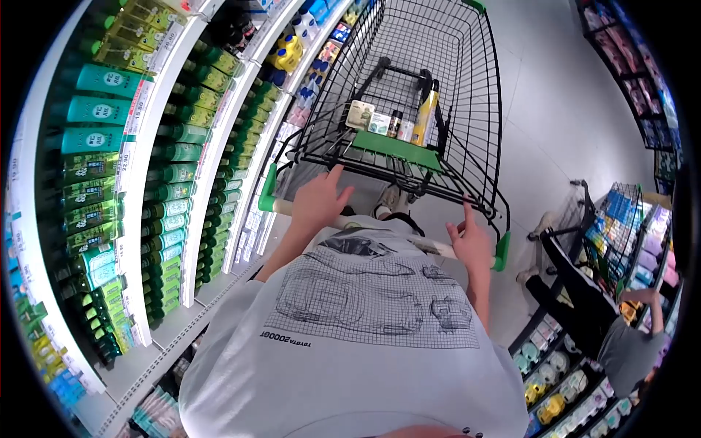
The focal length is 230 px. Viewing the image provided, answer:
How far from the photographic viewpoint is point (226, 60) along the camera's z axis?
378mm

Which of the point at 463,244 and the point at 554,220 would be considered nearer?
the point at 463,244

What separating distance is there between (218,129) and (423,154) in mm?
611

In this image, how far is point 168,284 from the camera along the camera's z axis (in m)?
0.53

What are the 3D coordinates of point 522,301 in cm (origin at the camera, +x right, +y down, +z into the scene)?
(153.3, 72.4, 146.2)

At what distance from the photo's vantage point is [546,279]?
1.41 meters

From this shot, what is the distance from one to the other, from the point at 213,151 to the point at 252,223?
2.177 feet

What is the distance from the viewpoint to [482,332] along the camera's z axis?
215mm

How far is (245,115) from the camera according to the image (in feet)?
2.19

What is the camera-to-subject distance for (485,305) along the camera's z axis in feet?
1.14

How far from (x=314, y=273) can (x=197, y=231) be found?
57.1 centimetres

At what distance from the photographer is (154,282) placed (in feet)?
1.58

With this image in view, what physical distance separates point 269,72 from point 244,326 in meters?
0.88

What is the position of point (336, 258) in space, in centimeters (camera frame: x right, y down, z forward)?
(-1.6, 4.8, 27.7)

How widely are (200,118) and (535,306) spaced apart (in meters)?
2.51

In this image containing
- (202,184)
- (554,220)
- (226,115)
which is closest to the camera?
(226,115)

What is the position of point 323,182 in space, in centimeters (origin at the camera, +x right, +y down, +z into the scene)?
(-4.4, -6.4, 37.8)

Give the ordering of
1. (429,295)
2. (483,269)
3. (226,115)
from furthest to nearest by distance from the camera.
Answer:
1. (226,115)
2. (483,269)
3. (429,295)

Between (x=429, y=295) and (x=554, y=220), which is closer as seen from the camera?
(x=429, y=295)

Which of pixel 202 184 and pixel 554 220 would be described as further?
pixel 554 220

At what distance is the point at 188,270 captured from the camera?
0.63 metres

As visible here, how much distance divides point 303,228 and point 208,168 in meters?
0.41

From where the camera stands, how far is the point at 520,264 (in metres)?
1.40
